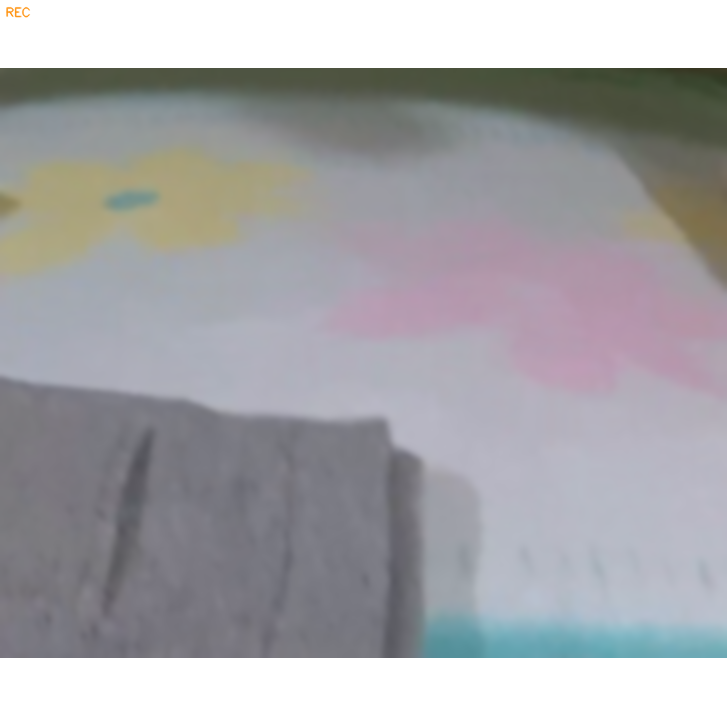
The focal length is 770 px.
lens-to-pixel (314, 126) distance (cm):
86.3
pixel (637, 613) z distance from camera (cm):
33.7
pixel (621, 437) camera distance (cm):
44.4
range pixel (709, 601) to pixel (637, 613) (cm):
4.2
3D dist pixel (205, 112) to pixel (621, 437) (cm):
65.5
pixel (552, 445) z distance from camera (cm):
43.3
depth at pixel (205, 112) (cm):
89.2
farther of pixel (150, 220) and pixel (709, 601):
pixel (150, 220)
